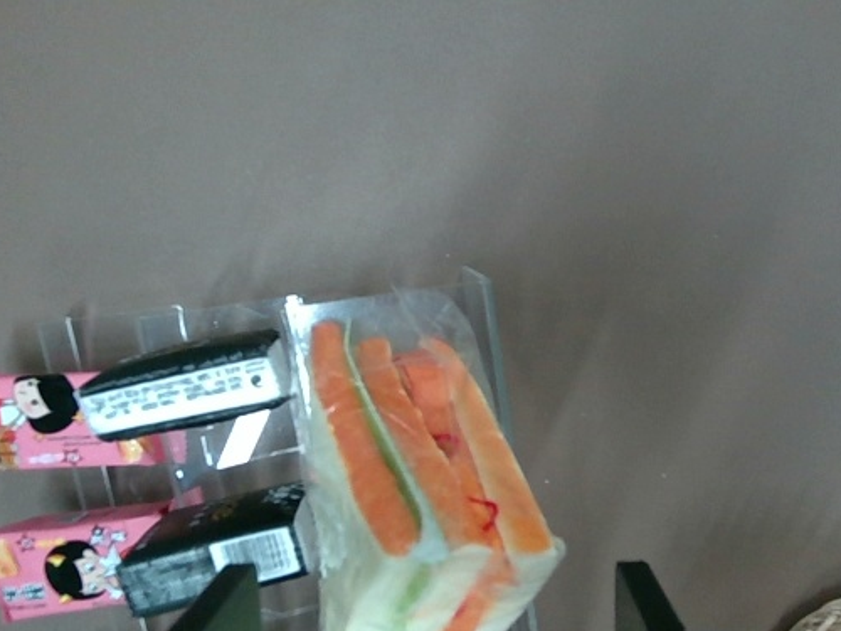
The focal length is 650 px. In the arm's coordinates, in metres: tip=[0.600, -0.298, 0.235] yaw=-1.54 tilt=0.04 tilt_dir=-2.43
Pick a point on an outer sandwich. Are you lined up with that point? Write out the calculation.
Outer sandwich: at (417, 500)
Where the gripper would land: (442, 571)
Error right in the picture ≈ -0.005 m
Error up in the picture ≈ 0.018 m
Picture right, in the arm's axes = (cos(yaw), sin(yaw)) = (cos(-1.54), sin(-1.54)) = (0.031, -1.000)
Picture up, in the arm's axes = (-sin(yaw), cos(yaw)) = (1.000, 0.031)
Move = error right × picture right + error up × picture up = -0.005 × (0.031, -1.000) + 0.018 × (1.000, 0.031) = (0.018, 0.006) m
New position = tip + move = (0.600, -0.298) + (0.018, 0.006) = (0.618, -0.292) m
Distance to move = √(0.018² + 0.006²) = 0.019 m
Lined up (within 0.02 m)? 0.019 < 0.02, so yes
